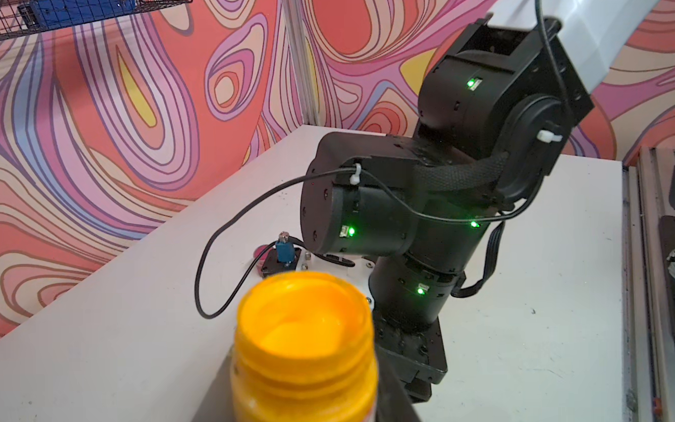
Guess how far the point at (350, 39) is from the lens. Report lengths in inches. Somewhere near 33 inches.
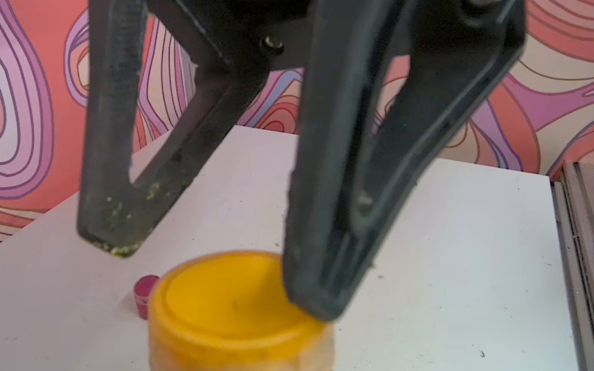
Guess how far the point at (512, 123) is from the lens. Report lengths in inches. Somewhere near 29 inches.
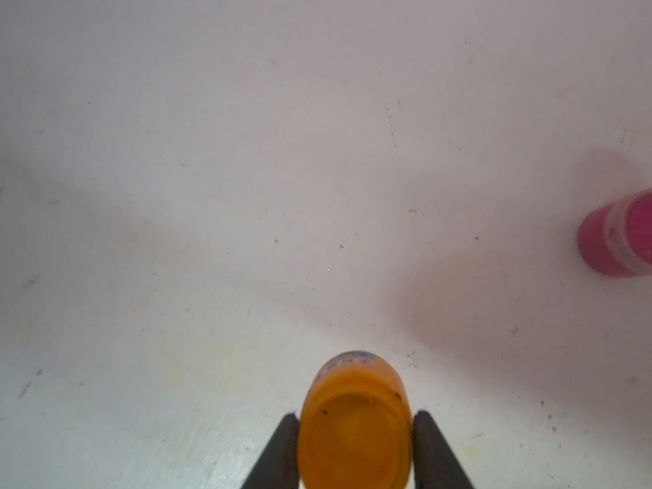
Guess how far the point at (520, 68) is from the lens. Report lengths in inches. Somewhere near 7 inches.
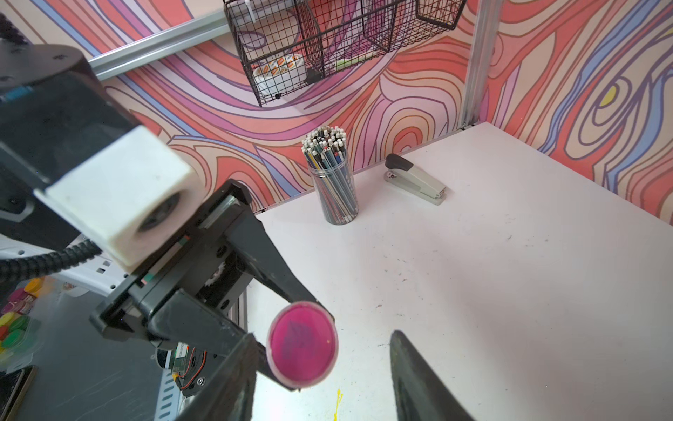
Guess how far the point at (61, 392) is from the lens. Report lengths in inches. Somewhere near 17 inches.
